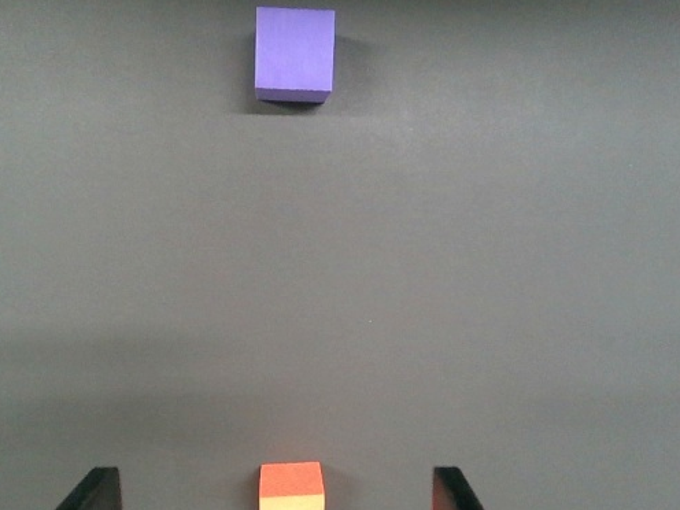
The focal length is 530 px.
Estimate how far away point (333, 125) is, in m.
0.483
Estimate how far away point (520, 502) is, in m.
0.567
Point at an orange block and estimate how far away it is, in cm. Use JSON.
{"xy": [294, 506], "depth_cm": 48.9}
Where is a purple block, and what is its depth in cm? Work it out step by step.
Pixel: (296, 52)
Opposite edges: (254, 54), (333, 56)
Size in pixels = sqrt((333 - 254)**2 + (56 - 54)**2) = 79 px
Actual size ~ 6.2 cm
Depth = focal length * actual size / size in pixels = 530 * 6.2 / 79 = 41.6 cm
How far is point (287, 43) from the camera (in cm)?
41.3
